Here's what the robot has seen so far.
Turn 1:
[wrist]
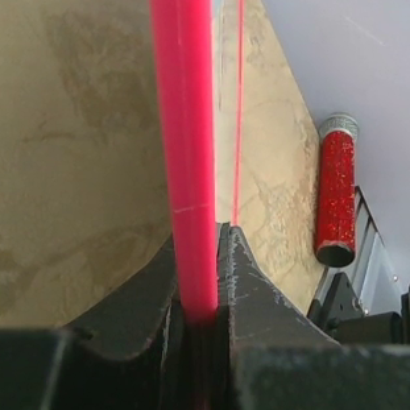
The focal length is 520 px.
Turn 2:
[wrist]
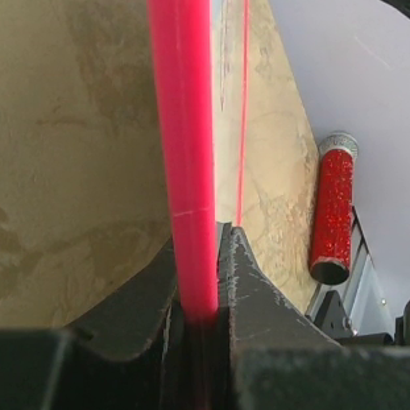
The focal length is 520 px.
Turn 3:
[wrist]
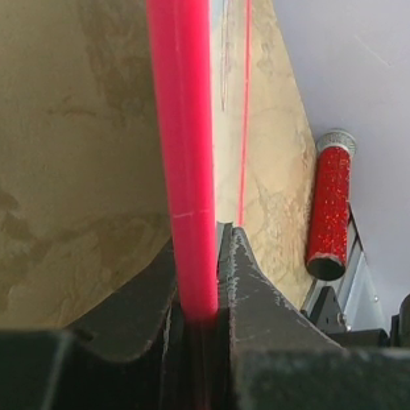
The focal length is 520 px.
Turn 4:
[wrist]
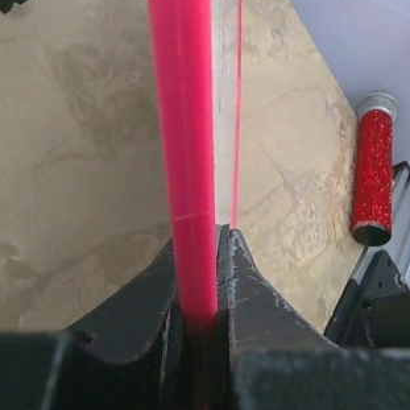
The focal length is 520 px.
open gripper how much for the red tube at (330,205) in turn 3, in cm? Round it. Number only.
4
